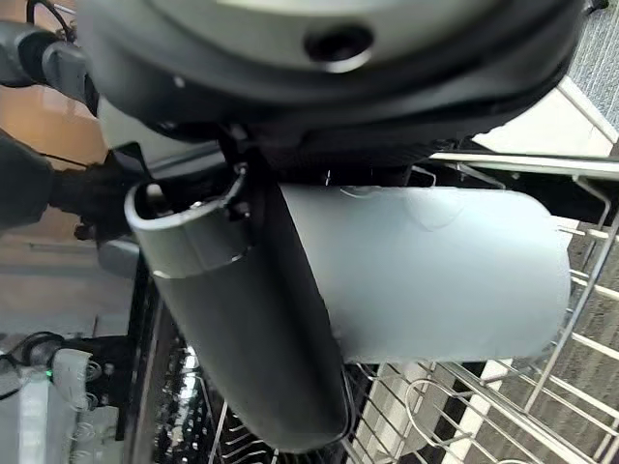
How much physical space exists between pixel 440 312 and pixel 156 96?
0.10 metres

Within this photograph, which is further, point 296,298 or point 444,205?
point 444,205

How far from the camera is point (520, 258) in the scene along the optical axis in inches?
4.12

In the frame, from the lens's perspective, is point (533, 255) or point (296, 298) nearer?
point (296, 298)

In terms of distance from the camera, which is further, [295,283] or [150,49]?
[295,283]

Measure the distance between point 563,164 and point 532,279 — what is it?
0.372 feet

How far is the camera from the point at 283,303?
0.07m

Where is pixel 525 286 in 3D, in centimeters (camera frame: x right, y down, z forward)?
(7.8, 1.6, 10.4)

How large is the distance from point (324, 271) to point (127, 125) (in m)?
0.07

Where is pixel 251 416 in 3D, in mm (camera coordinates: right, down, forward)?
(-15, 45, 76)

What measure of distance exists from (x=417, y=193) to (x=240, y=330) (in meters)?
0.08

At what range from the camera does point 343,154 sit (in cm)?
7.9

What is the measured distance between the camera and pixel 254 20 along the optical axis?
0.04m

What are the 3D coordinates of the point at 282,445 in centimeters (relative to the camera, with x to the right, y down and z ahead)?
(-0.7, 5.7, 8.2)

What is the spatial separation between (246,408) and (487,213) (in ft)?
0.34

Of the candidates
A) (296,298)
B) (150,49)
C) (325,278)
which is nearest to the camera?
(150,49)

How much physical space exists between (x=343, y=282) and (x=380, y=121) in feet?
0.18

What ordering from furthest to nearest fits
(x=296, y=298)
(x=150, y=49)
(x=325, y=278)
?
(x=325, y=278) → (x=296, y=298) → (x=150, y=49)

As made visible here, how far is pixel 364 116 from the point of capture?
0.171ft

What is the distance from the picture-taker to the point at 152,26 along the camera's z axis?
4.1 cm

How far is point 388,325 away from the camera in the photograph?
9.8 centimetres

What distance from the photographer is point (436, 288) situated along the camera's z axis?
0.10 meters

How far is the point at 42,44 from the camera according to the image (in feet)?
0.96
